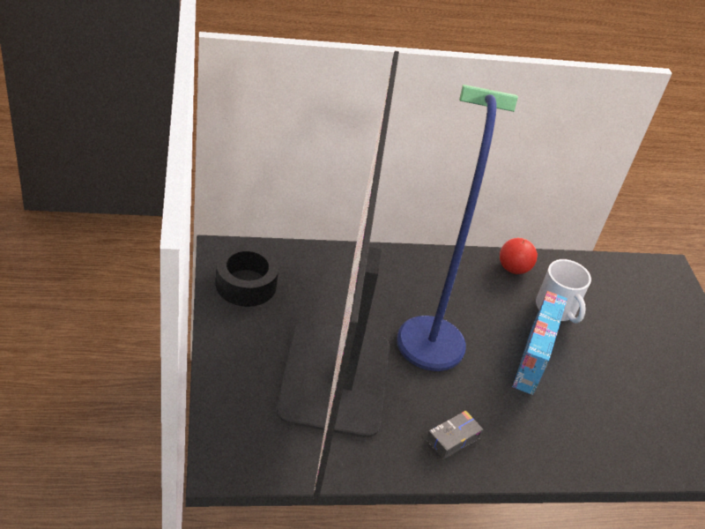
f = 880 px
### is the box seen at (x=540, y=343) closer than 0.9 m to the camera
No.

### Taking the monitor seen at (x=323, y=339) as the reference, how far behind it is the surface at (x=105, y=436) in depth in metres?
0.7 m farther.

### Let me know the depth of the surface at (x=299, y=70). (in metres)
Around 1.9 m.

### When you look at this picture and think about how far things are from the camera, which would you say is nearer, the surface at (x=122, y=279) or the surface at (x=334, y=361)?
I'd say the surface at (x=334, y=361).

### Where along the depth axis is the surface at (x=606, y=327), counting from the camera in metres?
About 1.7 m.

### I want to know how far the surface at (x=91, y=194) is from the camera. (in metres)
It's about 2.8 m away.

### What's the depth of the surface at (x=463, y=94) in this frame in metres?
The camera is 1.4 m from the surface at (x=463, y=94).

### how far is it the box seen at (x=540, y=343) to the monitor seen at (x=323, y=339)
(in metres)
Best guess: 0.4 m.

